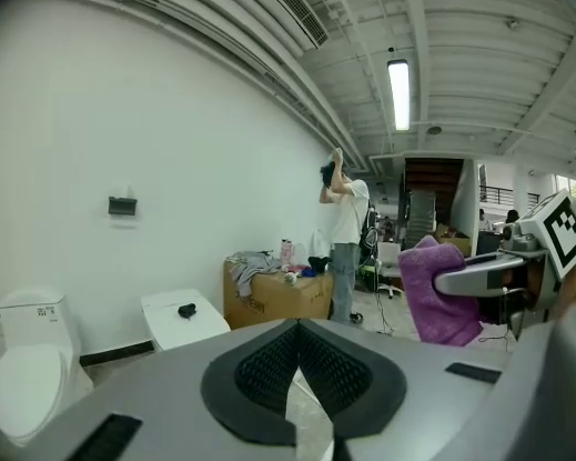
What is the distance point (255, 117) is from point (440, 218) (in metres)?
4.318

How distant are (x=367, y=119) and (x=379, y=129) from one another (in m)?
0.341

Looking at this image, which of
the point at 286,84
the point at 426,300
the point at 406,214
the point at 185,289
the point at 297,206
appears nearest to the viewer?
the point at 426,300

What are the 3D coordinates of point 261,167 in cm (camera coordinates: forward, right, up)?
(165.6, -27.6, 65.1)

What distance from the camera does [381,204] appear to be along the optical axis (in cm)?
408.2

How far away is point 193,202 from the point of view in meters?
1.168

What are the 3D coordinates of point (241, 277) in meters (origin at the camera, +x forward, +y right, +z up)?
(1.184, -0.346, -0.343)

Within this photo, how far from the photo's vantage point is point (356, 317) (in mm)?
1654

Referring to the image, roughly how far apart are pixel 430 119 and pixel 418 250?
118.07 inches

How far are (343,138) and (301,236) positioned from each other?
5.610ft

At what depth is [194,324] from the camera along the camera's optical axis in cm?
71.0

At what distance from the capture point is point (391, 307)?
6.519ft

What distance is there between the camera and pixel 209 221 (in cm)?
128.4

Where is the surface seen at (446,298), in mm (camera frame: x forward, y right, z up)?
(129, 171, -72)

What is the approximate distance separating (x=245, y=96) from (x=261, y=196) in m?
1.022

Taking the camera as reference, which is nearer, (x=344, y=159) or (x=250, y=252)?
(x=250, y=252)

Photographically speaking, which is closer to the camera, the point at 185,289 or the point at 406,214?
the point at 185,289

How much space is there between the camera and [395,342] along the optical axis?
2.25 inches

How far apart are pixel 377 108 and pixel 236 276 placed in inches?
108.87

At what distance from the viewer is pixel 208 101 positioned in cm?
111.1

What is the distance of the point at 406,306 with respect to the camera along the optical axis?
200.3cm

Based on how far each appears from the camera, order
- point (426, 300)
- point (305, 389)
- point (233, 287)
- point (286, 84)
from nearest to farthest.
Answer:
point (426, 300)
point (305, 389)
point (233, 287)
point (286, 84)

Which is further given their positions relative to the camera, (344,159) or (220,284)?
(344,159)
